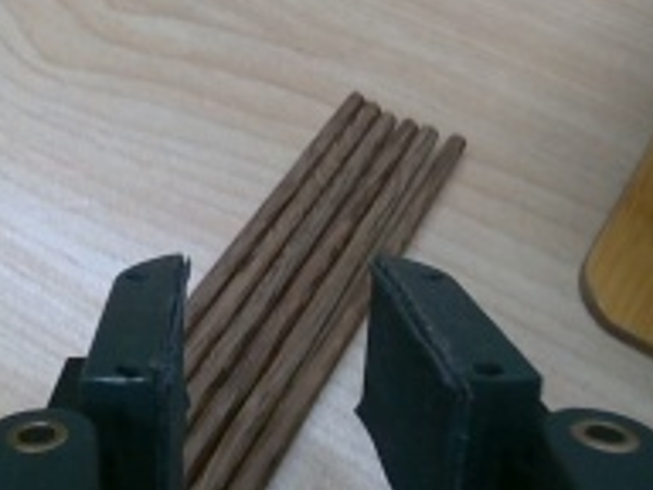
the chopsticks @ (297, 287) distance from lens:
6.3 in
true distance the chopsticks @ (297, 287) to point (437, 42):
3.3 in
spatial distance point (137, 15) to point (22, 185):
2.4 in
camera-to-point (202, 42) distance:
7.8 in
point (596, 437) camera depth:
2.9 in
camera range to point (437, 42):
8.0 in
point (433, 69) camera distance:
7.8 in
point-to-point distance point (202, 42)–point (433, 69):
2.4 in
